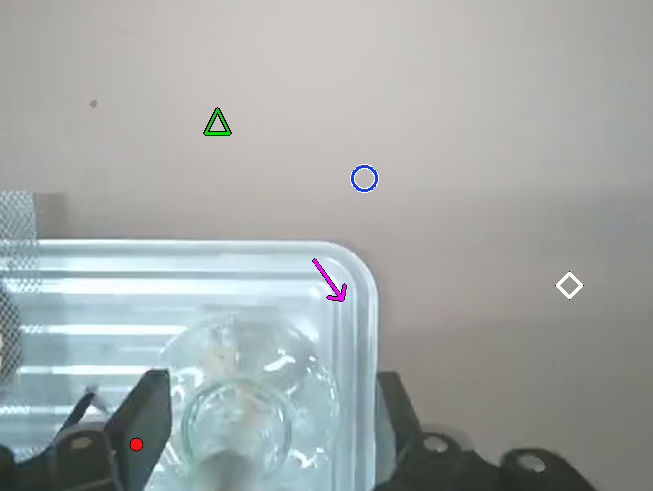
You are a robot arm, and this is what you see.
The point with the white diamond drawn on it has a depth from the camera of 24.8 centimetres.
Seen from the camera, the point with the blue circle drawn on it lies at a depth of 23.6 centimetres.
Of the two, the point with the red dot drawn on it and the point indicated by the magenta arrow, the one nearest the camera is the point with the red dot drawn on it.
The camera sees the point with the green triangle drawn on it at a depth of 22.8 centimetres.
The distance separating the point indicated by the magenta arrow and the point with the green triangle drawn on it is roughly 10.2 centimetres.
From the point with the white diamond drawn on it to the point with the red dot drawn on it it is 21.1 centimetres.
